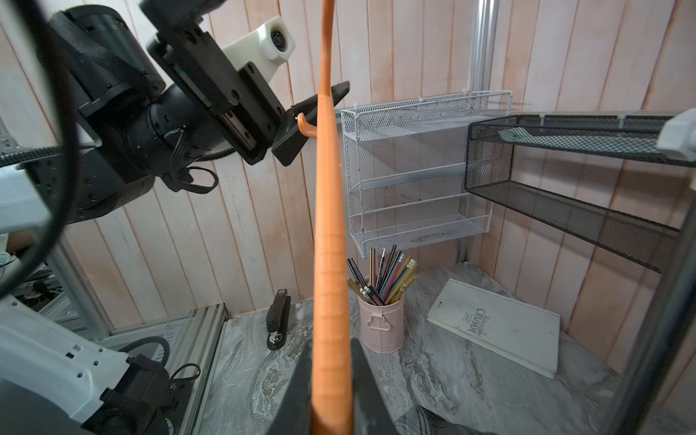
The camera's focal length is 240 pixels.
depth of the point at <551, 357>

It's roughly 42.6 centimeters from the lens.

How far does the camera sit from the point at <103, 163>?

About 19.7 centimeters.

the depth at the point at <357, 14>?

52.6 centimeters from the camera.

